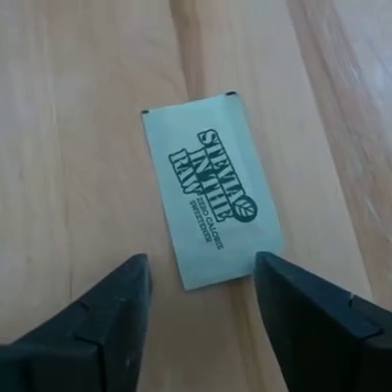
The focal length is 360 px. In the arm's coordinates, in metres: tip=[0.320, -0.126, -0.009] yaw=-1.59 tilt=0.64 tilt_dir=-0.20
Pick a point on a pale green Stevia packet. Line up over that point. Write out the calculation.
Pale green Stevia packet: at (212, 204)
Going straight down, the gripper lands at: (198, 264)
Error right in the image ≈ 0.005 m
Error up in the image ≈ 0.019 m
Image right, in the arm's axes = (cos(yaw), sin(yaw)) = (cos(-1.59), sin(-1.59)) = (-0.019, -1.000)
Image up, in the arm's axes = (-sin(yaw), cos(yaw)) = (1.000, -0.019)
Move = error right × image right + error up × image up = 0.005 × (-0.019, -1.000) + 0.019 × (1.000, -0.019) = (0.019, -0.005) m
Goal = tip + move = (0.320, -0.126) + (0.019, -0.005) = (0.339, -0.131) m
Distance to move = √(0.019² + (-0.005)²) = 0.01965 m
Lined up before moving (within 0.02 m)? 0.01965 < 0.02, so yes
